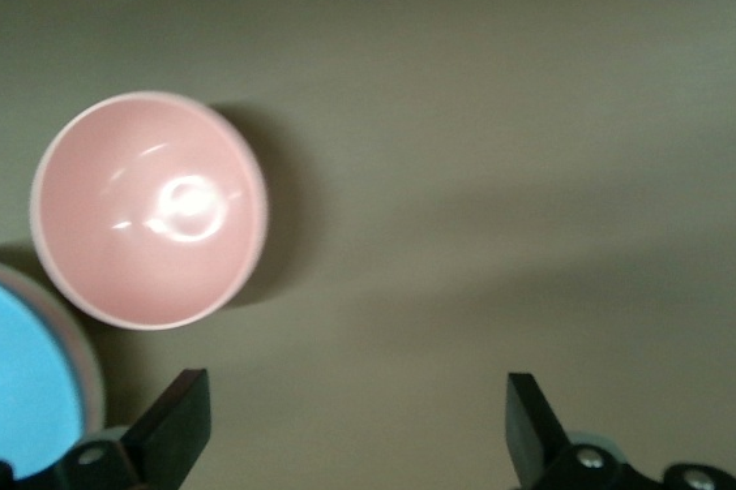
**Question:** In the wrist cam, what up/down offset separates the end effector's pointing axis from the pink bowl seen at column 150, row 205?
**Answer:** 0.037 metres up

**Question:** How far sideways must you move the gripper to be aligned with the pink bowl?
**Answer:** 0.149 metres to the left

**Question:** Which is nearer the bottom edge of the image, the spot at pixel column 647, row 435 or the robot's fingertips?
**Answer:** the spot at pixel column 647, row 435

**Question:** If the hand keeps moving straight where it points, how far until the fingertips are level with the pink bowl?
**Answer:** 0.175 metres

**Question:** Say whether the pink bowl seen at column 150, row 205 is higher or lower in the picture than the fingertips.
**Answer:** higher

